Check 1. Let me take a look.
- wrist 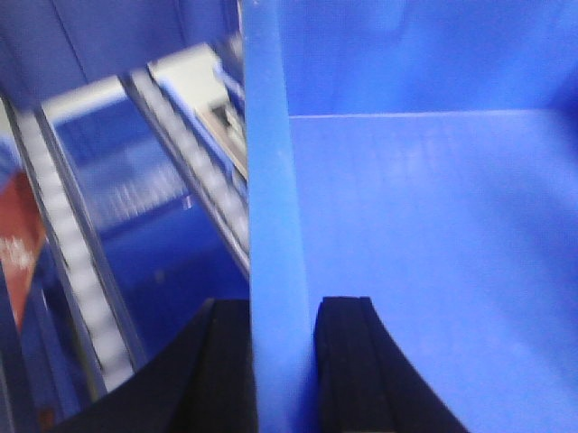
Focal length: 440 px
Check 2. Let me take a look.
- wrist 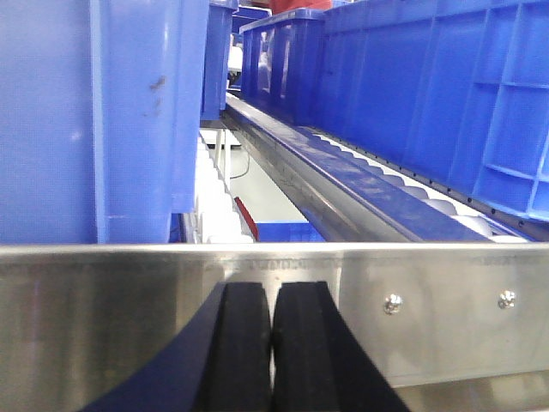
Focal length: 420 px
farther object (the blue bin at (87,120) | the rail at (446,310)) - the rail
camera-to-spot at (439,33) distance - 36.3 cm
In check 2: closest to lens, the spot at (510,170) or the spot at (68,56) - the spot at (68,56)
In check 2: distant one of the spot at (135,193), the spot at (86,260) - the spot at (135,193)
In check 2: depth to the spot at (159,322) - 17.1 cm
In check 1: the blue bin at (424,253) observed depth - 29.5 cm
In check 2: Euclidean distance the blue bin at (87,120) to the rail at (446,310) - 18.0 cm
